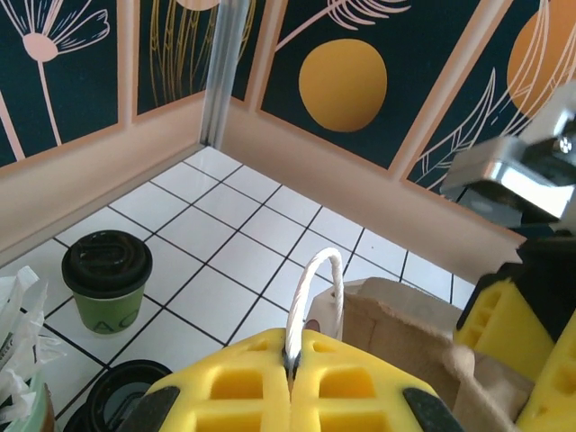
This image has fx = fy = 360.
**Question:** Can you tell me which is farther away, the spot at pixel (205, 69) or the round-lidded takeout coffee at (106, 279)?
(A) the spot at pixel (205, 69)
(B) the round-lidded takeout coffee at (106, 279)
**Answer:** A

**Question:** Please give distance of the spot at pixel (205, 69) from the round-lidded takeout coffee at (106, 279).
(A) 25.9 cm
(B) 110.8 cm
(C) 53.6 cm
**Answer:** C

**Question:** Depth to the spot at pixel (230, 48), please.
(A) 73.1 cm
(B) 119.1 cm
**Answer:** A

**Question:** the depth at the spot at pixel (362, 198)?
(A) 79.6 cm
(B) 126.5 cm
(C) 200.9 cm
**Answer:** A

